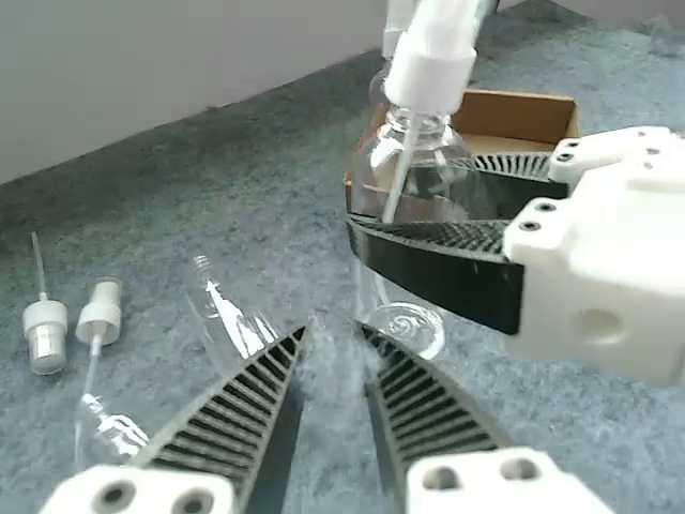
Operator: distance from camera to the surface at (605,257) (cm)?
Robot: Approximately 10.2 centimetres
Operator: When you look at this picture and think about how far things are from the camera, which would you say is nearer, the surface at (96,399) or the surface at (534,43)?
Robot: The surface at (96,399)
Operator: closest to cam between the surface at (206,254) and the surface at (273,146)?
Robot: The surface at (206,254)
Operator: Depth of the surface at (106,233) from the viewer (cm)?
Robot: Approximately 36.9 centimetres
Operator: I'm wondering how far the surface at (273,146) is from the surface at (605,257). In cm, please.
Robot: Approximately 37.0 centimetres
Operator: What's the z-distance of the surface at (401,175) from the camera (cm)?
Robot: Approximately 15.3 centimetres
